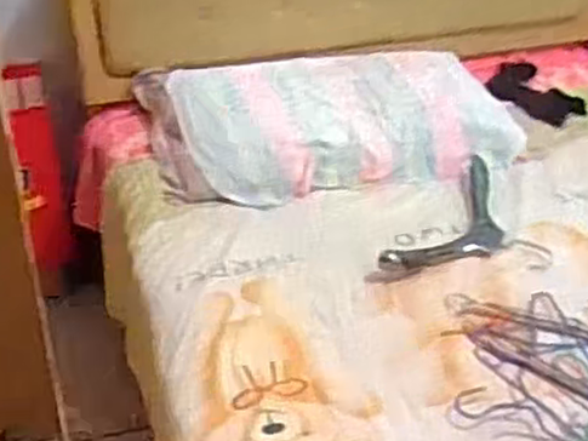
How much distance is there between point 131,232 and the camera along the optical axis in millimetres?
1646

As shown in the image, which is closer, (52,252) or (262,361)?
(262,361)

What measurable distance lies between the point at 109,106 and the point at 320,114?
463 millimetres

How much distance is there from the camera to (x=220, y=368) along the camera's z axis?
51.72 inches

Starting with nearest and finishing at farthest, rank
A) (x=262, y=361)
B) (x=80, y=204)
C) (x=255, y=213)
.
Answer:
(x=262, y=361) < (x=255, y=213) < (x=80, y=204)

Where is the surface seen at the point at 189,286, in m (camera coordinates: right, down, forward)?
(-0.172, 0.109, 1.473)

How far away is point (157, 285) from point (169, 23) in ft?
2.425

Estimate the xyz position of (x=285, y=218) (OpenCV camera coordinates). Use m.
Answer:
(-0.016, -0.003, 1.636)

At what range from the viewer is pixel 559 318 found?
1.455 meters

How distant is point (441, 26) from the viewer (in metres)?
2.424

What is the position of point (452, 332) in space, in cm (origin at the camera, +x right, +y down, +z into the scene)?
(25.0, 17.6, 141.4)

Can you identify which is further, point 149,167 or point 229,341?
point 149,167

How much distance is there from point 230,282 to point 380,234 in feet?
1.000

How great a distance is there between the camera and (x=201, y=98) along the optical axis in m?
1.764

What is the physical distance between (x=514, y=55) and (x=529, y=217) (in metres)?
0.656

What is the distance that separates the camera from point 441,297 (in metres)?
1.478

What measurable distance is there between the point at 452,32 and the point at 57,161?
1.084 meters

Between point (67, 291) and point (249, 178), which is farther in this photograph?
point (67, 291)

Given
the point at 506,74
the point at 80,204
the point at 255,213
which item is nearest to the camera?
the point at 255,213

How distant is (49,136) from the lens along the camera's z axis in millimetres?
1988

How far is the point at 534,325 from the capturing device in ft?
4.722

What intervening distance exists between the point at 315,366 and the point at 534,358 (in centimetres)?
33.9

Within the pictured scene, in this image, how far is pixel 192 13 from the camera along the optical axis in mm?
2015
